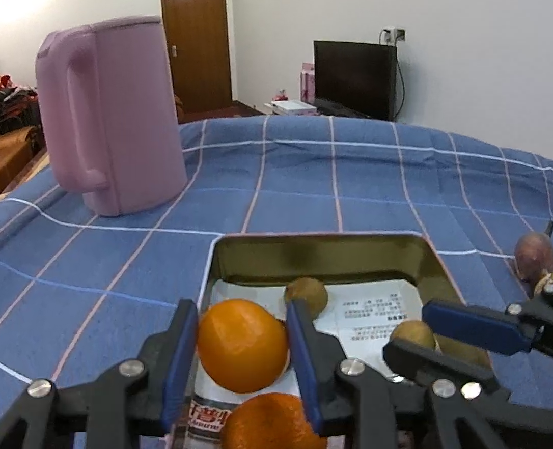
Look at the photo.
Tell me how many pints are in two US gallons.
There are 16 US pints in two US gallons.
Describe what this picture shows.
A gripper reaches over a tin tray holding orange and small brownish fruits on a table with a blue checked cloth, with a tall pink jug to the left and a black screen in the background.
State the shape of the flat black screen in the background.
Rectangular
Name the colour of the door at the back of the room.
Brown
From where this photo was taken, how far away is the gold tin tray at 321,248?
The gold tin tray at 321,248 lies at roughly 212 millimetres from the camera.
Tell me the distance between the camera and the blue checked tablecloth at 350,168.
The range from the camera to the blue checked tablecloth at 350,168 is 379 millimetres.
